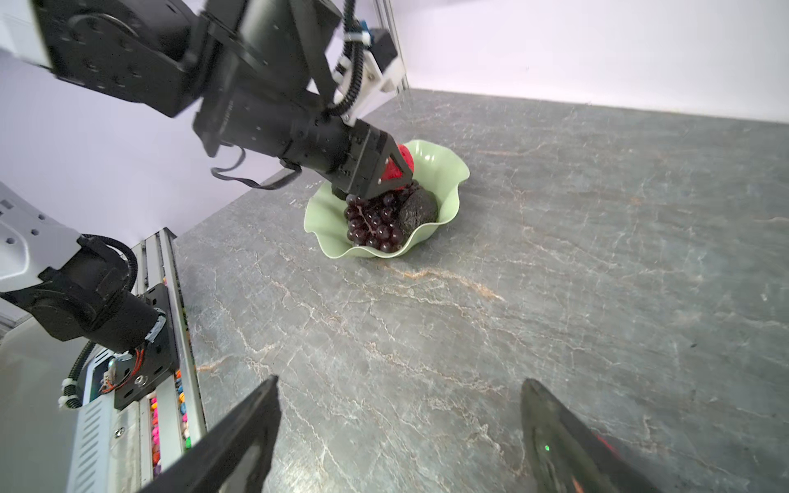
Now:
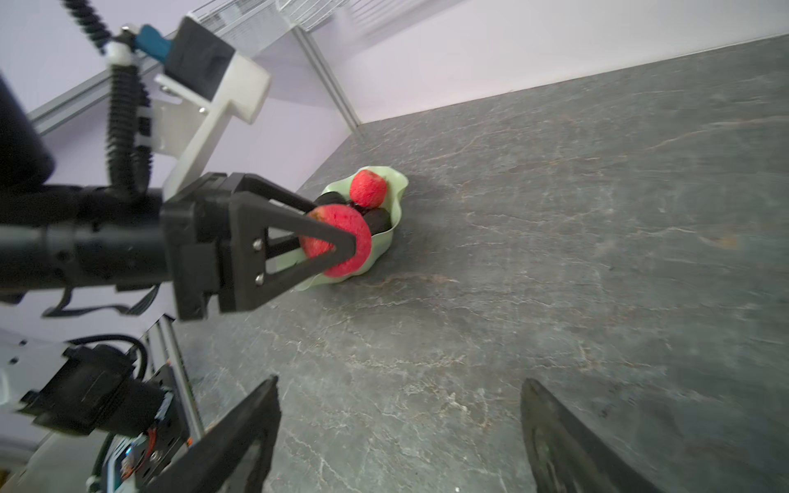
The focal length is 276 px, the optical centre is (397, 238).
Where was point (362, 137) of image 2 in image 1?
[409, 102]
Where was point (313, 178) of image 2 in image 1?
hidden
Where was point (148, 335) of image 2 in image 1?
[145, 244]
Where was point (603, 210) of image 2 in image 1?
[690, 274]
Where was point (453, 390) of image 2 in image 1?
[486, 422]
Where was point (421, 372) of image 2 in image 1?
[450, 387]
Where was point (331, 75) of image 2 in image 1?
[393, 24]
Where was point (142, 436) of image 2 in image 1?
[128, 354]
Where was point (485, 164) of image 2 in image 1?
[552, 178]
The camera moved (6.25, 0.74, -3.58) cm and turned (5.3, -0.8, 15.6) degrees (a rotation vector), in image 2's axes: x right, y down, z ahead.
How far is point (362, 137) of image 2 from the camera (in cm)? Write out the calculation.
Match in image 1: (409, 102)
Lens distortion: small, but non-square pixels can throw off triangulation
Estimated depth ≈ 80.2 cm
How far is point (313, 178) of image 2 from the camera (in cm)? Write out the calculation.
Match in image 1: hidden, so can't triangulate
Estimated depth ≈ 77.7 cm
